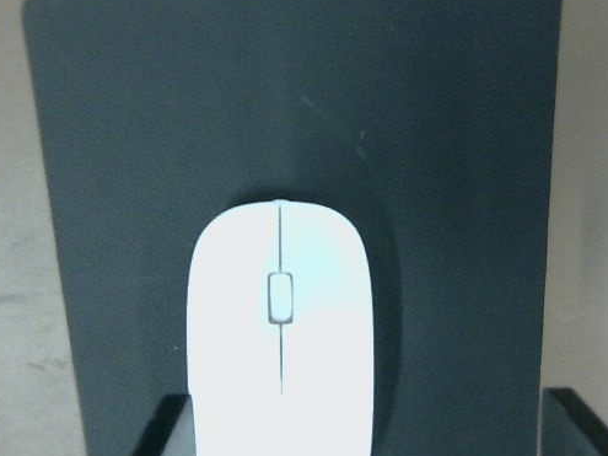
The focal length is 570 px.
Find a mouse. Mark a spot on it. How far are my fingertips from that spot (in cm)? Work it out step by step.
Where the fingertips would meet: at (365, 407), depth ~ 16.0 cm
Mouse: at (279, 317), depth ~ 17.1 cm
Forward = object depth - fingertip depth = 17.1 - 16.0 = 1.1 cm
Right of the fingertips ~ -2.5 cm
Down from the fingertips ~ -2.3 cm
Straight-line distance = sqrt(forward**2 + right**2 + down**2) = sqrt(1.1**2 + (-2.5)**2 + (-2.3)**2) = 3.6 cm
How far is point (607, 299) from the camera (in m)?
0.201
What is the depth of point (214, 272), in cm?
17.0
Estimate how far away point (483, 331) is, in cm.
20.0
